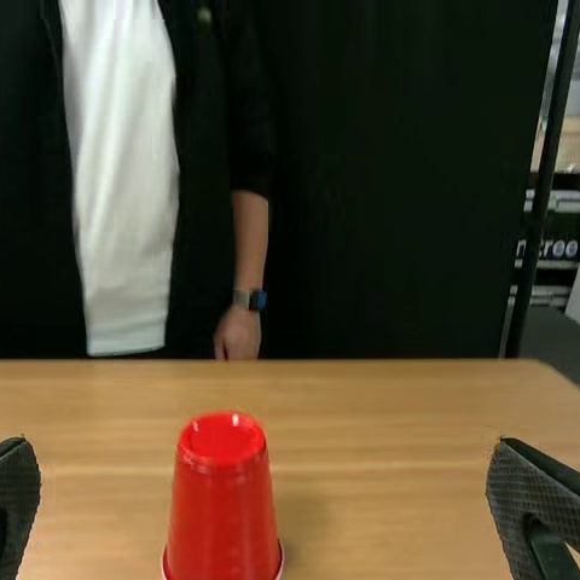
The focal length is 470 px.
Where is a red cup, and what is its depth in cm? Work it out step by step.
Position in the image: (224, 538)
Opposite edges: (173, 496), (271, 496)
Size in pixels = 271 - 173 = 98 px
Physical size ≈ 6.9 cm
Distance from the camera = focal length * physical size / size in pixels = 470 * 6.9 / 98 = 33.1 cm
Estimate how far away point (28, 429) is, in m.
0.52
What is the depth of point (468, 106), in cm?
75.2
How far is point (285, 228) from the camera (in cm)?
79.1
